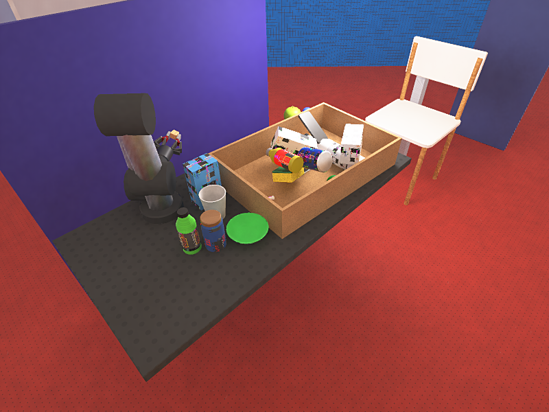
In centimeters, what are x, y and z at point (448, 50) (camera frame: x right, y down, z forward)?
(98.9, -88.4, 191.6)

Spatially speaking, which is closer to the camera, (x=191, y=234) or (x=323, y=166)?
(x=191, y=234)

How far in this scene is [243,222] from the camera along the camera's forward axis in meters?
1.10

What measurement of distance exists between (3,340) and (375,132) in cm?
188.8

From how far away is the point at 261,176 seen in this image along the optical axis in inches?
50.76

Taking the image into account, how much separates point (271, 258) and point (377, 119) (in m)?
1.42

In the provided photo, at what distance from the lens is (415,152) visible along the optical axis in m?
2.61

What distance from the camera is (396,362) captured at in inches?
56.96

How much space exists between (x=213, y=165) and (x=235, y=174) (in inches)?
2.90

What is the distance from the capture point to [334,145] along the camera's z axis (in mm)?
1303

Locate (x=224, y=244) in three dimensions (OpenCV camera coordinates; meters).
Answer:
(-0.152, 0.115, 1.017)

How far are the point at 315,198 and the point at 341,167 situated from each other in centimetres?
29.0

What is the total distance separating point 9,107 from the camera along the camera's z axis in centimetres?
105.1

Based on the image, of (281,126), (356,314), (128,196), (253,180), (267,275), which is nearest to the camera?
(267,275)

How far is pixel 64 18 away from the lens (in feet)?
3.42

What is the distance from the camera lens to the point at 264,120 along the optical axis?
75.15 inches

